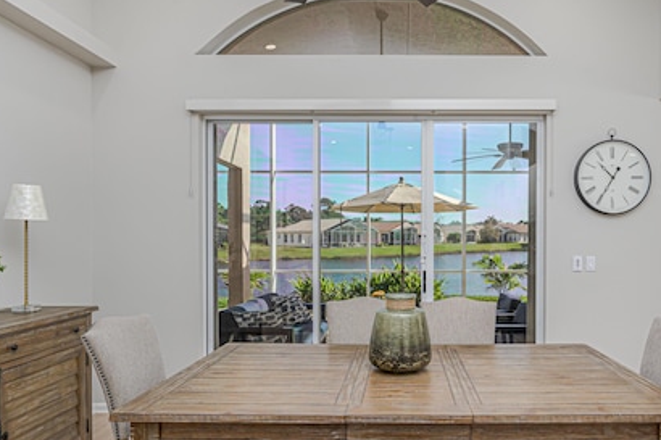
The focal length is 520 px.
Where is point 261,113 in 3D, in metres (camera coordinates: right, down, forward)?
(-0.50, -0.80, 4.04)

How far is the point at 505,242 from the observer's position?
12.8 ft

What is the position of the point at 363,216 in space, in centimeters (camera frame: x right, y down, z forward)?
(27, -2, 403)

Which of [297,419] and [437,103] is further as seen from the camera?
[437,103]

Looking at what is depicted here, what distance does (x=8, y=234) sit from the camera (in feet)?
10.9

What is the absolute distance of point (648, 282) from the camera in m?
3.66

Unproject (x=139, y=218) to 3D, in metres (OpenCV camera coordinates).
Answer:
(-1.41, 0.00, 4.09)

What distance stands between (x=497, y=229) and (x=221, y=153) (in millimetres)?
2245

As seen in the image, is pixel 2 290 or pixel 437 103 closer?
pixel 2 290

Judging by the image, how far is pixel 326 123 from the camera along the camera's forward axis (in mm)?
4041

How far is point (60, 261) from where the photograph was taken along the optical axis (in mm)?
3766

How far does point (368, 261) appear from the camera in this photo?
4032 mm

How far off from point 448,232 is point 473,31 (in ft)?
5.19

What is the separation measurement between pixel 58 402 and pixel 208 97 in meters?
2.27

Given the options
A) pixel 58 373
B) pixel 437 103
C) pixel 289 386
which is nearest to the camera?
pixel 289 386

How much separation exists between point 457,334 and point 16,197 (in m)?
2.53

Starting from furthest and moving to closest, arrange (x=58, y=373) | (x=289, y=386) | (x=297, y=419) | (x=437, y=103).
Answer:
(x=437, y=103), (x=58, y=373), (x=289, y=386), (x=297, y=419)

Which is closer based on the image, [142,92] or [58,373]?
[58,373]

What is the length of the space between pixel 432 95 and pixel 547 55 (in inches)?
36.7

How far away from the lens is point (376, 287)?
4.01m

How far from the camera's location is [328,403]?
1.70m

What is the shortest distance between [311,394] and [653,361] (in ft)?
5.06

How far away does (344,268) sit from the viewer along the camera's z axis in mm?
4049
